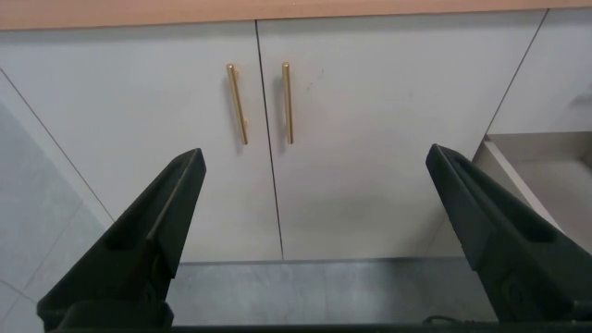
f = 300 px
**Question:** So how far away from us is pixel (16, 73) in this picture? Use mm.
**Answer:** Approx. 442 mm

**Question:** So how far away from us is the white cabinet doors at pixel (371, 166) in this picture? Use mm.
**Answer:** Approx. 589 mm

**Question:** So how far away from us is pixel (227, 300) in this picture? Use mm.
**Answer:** Approx. 851 mm

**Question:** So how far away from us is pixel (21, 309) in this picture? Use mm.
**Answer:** Approx. 516 mm

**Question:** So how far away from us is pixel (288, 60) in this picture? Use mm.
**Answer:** Approx. 435 mm

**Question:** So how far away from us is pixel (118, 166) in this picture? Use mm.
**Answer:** Approx. 573 mm

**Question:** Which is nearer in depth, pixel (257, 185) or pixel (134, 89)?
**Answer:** Pixel (134, 89)

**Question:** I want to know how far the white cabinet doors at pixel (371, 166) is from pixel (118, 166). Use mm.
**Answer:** Approx. 492 mm

